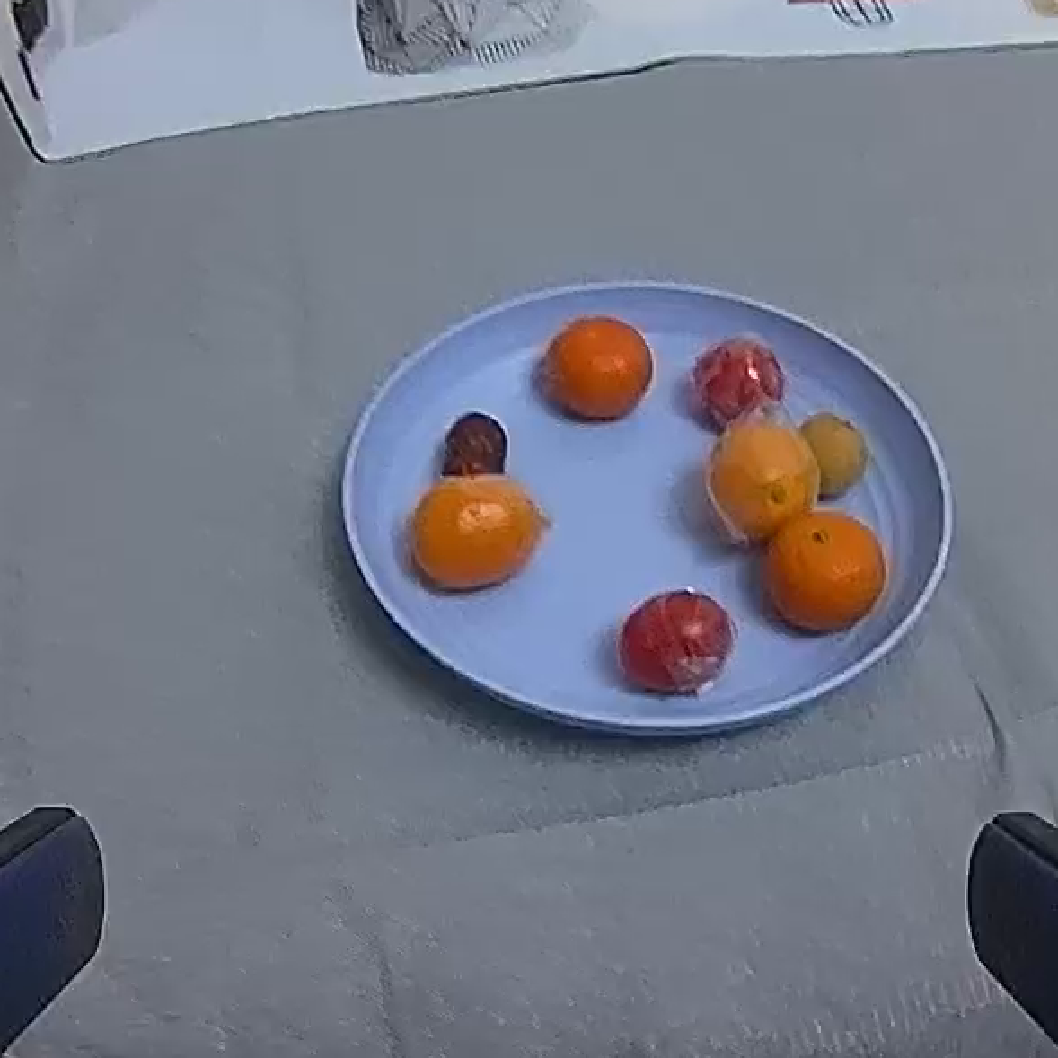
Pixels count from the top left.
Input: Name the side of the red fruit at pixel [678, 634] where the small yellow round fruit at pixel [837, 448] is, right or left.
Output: right
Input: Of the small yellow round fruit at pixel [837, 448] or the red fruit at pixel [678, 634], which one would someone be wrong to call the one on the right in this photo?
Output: the red fruit
